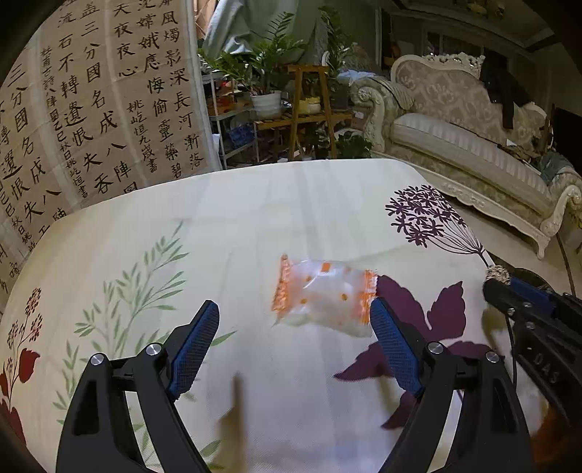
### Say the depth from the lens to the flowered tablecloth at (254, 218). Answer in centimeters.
22.7 centimeters

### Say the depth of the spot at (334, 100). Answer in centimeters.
101.4 centimeters

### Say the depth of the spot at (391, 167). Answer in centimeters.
29.6 centimeters

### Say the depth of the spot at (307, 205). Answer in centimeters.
23.7 centimeters

